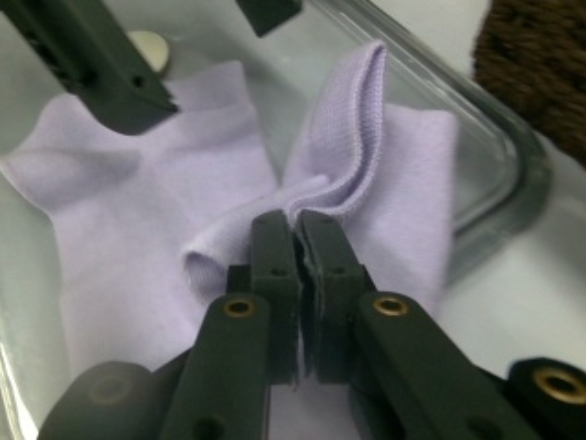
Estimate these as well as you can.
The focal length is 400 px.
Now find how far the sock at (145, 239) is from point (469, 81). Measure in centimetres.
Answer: I get 13.2cm.
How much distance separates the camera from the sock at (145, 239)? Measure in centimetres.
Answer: Looks like 12.0cm.
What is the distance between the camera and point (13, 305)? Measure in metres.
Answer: Depth: 0.129m.
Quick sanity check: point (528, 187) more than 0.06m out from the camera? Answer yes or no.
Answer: Yes.
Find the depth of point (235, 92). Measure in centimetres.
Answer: Maybe 16.2cm.
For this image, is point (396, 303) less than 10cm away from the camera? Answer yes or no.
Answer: Yes.
